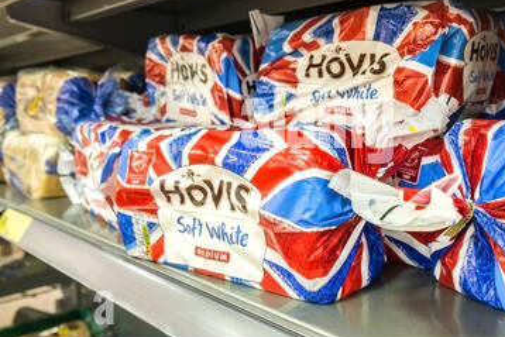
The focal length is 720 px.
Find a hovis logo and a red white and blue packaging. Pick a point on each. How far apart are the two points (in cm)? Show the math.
Hovis logo: pixel (208, 192), depth: about 66.4 cm
Red white and blue packaging: pixel (247, 209), depth: about 63.5 cm
Difference in the image plane: about 4.2 cm
Depth difference = 66.4 - 63.5 = 2.9 cm
Distance = sqrt(difference in the image plane^2 + depth difference^2) = sqrt(4.2^2 + 2.9^2) = 5.1 cm
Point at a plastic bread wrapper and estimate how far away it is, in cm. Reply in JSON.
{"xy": [397, 206], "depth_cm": 57.3}
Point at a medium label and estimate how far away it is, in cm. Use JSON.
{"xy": [212, 220], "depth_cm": 66.5}
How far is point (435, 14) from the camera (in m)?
0.64
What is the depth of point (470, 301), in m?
0.60
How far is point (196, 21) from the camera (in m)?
1.09
